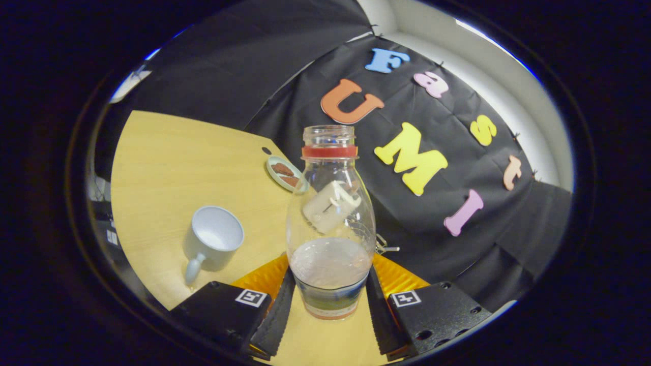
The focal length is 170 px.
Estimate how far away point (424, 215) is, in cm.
75.4
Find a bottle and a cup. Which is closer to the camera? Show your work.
Bottle: pixel (331, 217), depth ≈ 9.0 cm
Cup: pixel (217, 230), depth ≈ 20.2 cm
Depths: 9.0 < 20.2
Answer: bottle
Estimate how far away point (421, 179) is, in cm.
77.0
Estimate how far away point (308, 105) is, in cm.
90.2
